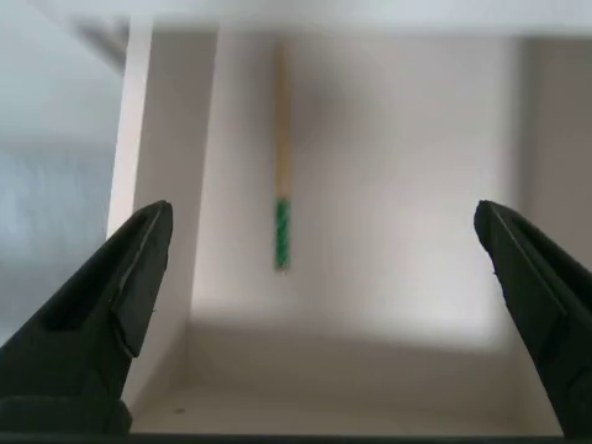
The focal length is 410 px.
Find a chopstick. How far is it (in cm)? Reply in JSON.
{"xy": [281, 160], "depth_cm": 43.1}
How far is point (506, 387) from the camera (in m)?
0.382
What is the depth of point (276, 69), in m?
0.430
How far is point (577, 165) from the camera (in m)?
0.307
